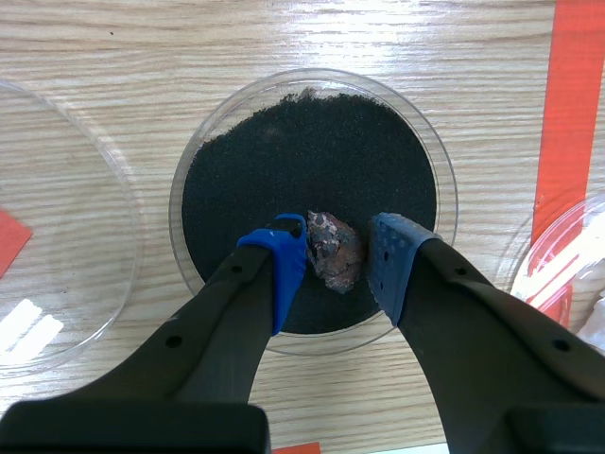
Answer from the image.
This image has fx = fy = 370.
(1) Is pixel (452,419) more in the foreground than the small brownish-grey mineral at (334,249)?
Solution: yep
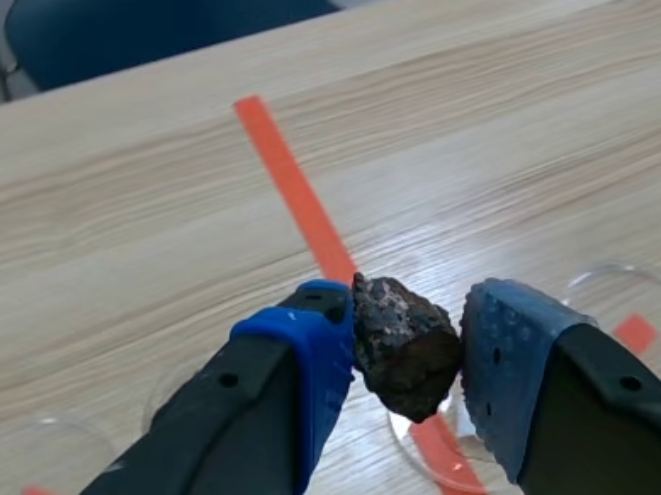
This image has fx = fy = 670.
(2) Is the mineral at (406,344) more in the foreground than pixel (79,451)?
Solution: yep
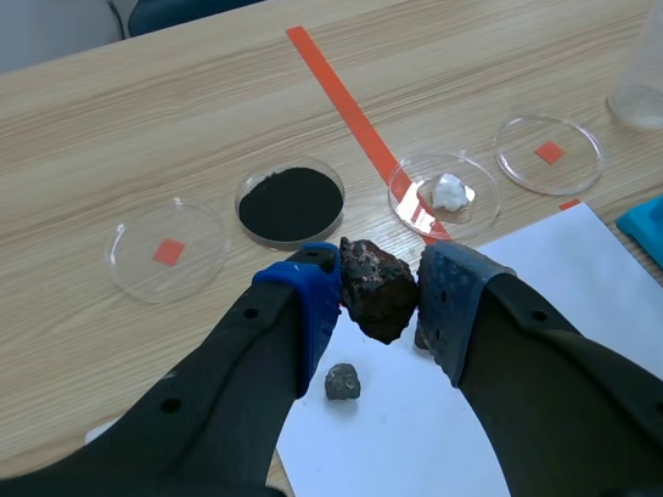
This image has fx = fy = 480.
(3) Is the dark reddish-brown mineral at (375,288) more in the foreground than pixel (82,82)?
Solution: yep
